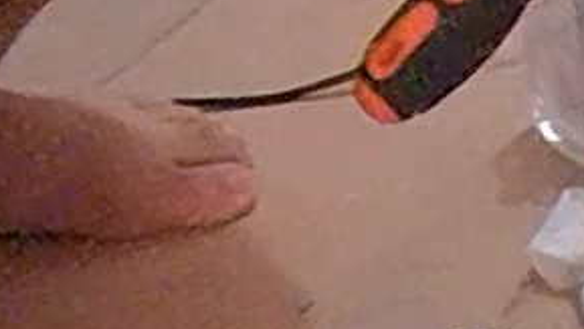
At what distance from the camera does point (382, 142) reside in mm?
648

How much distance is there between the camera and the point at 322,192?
0.636m

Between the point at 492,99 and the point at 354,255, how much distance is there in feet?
0.362

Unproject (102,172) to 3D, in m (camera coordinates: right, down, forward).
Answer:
(-0.092, 0.004, 0.645)

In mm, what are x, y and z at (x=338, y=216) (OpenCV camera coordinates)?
(22, 25, 624)

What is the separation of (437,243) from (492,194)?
0.124ft

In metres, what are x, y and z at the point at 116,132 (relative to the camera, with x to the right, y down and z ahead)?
(-0.088, -0.016, 0.663)

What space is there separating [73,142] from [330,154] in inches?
5.02

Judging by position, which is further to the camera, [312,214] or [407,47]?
[312,214]

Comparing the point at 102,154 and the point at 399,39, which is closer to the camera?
the point at 399,39

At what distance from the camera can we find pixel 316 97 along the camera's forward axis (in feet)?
2.226

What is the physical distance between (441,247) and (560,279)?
0.235 feet

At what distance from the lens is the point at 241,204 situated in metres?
0.634

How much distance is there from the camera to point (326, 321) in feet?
1.900

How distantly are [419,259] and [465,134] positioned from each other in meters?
0.077

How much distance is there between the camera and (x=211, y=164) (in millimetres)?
650

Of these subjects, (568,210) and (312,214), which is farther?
(312,214)

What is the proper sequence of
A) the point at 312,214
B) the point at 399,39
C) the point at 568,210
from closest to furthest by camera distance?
the point at 399,39 < the point at 568,210 < the point at 312,214

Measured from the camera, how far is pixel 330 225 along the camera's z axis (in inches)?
24.44

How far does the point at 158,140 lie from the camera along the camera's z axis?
661mm

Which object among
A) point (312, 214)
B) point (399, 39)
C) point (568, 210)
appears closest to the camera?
point (399, 39)

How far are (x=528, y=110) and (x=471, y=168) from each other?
0.141 feet

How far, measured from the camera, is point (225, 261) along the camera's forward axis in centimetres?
60.7
